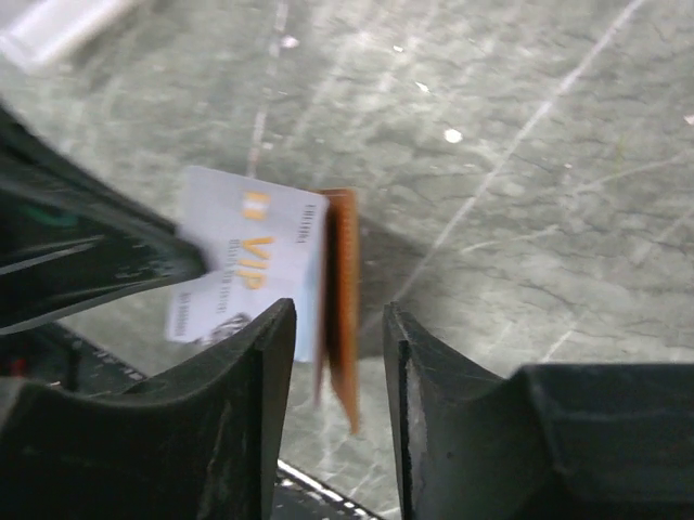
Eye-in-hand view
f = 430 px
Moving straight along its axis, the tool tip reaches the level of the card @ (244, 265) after 1.1 inches.
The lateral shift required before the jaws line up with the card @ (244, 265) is 1.7 inches left.
